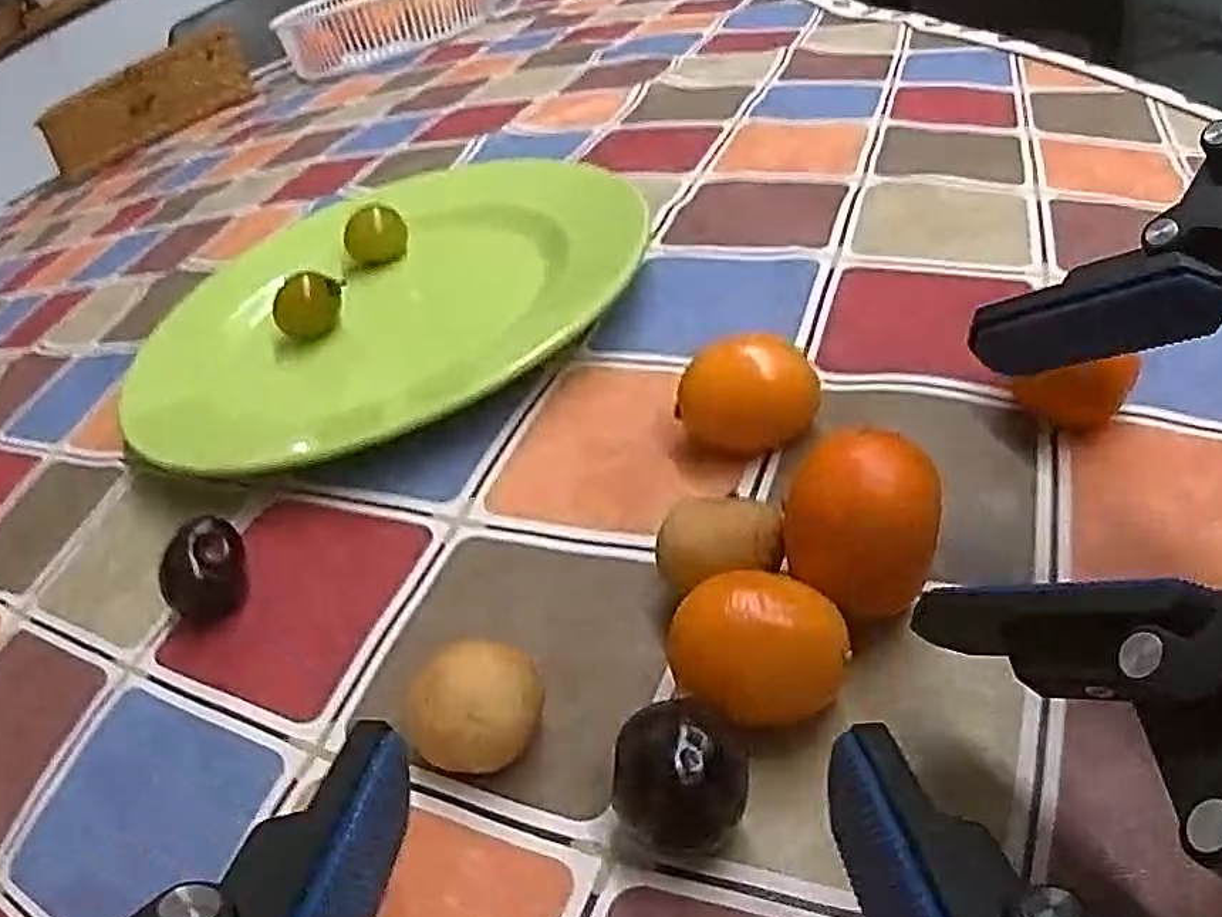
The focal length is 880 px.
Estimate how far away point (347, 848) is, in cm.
9.5
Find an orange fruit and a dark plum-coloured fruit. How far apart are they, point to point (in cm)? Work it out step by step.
Orange fruit: pixel (756, 643), depth ~ 15.8 cm
Dark plum-coloured fruit: pixel (678, 771), depth ~ 14.2 cm
Gap across the image ~ 2.5 cm
Depth gap = 15.8 - 14.2 = 1.6 cm
Total distance = sqrt(gap across the image**2 + depth gap**2) = sqrt(2.5**2 + 1.6**2) = 3.0 cm
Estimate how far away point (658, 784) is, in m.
0.14
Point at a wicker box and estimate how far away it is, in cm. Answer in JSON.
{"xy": [181, 84], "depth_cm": 81.7}
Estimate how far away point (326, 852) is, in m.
0.09
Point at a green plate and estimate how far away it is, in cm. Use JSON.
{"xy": [520, 252], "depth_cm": 34.4}
